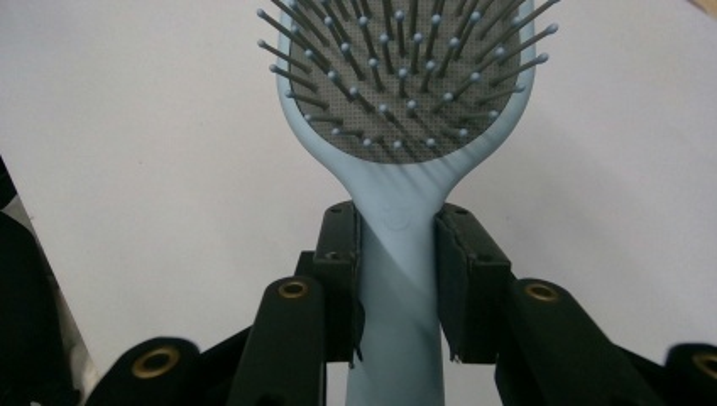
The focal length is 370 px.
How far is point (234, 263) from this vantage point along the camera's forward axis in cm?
23.5

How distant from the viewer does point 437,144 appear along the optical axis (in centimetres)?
9.4

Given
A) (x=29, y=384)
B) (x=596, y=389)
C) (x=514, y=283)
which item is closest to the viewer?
(x=596, y=389)

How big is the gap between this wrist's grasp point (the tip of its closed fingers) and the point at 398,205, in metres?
0.02

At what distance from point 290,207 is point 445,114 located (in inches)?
6.66

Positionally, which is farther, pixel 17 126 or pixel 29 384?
pixel 17 126

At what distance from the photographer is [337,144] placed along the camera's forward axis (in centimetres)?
9.5

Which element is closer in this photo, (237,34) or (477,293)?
(477,293)

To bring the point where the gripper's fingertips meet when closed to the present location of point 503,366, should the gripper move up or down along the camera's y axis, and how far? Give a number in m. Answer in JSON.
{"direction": "down", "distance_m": 0.024}

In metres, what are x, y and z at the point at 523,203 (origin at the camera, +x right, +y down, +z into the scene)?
(0.108, 0.001, 0.239)

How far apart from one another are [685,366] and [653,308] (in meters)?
0.20

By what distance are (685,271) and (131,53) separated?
1.388 ft

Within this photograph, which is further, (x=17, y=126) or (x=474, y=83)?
(x=17, y=126)

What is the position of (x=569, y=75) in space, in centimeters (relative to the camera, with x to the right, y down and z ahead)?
(15.8, -9.5, 27.3)

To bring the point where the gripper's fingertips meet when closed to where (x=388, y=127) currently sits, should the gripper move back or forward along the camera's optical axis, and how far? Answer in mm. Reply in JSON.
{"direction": "back", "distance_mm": 18}

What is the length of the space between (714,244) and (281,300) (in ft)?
0.92

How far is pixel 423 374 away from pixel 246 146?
21.9cm

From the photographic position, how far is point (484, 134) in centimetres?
9.3

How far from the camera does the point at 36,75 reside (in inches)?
11.56

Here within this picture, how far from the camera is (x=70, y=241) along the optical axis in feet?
0.80

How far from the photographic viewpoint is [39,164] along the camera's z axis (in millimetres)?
265

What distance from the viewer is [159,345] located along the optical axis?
58 millimetres

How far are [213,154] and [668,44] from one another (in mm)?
352

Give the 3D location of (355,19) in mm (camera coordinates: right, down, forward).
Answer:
(-1, -45, 91)

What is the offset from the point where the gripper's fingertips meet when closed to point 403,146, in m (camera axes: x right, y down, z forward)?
(0.003, -0.021, -0.018)

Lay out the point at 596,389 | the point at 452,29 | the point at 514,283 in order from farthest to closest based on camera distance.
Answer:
the point at 452,29
the point at 514,283
the point at 596,389

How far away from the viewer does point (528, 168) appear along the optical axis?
247 millimetres
